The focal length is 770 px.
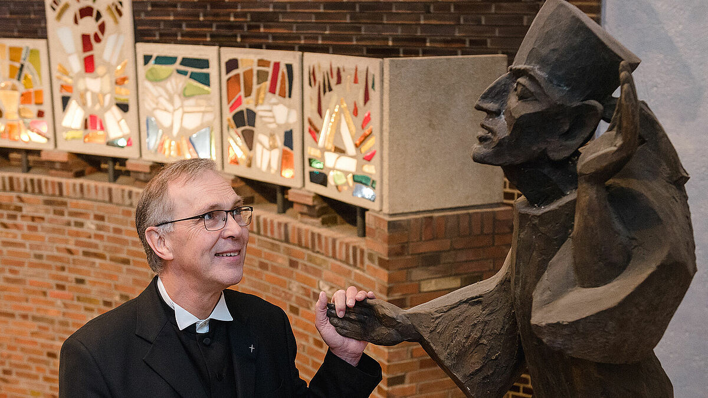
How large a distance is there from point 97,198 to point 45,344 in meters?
1.33

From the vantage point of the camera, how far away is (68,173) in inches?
233

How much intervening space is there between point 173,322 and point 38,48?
4336 mm

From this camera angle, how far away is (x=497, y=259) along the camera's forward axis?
13.8ft

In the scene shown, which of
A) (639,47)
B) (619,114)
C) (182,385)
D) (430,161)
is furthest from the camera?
(430,161)

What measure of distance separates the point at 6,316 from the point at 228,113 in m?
2.69

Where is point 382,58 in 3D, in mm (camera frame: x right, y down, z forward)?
(156, -784, 4258)

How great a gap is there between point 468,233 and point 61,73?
3522mm

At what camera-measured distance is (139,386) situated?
215 cm

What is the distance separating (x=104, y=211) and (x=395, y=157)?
8.97 feet

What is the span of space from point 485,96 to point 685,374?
220 centimetres

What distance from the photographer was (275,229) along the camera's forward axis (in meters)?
4.78

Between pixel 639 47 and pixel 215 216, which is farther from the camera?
pixel 639 47

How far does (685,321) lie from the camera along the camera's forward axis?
10.9 ft

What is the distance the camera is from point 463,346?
6.65 ft

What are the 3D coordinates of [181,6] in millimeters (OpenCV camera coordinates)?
(-1209, -1347, 5363)

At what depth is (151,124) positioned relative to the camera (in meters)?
5.48

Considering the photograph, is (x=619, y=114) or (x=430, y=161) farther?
(x=430, y=161)

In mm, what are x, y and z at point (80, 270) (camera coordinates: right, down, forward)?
(-2098, 548, 5875)

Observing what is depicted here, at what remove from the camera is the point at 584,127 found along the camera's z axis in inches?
67.1

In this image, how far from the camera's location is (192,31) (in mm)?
5371

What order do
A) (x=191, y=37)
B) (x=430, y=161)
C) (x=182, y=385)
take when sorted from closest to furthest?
(x=182, y=385) → (x=430, y=161) → (x=191, y=37)

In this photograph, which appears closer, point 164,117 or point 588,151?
point 588,151
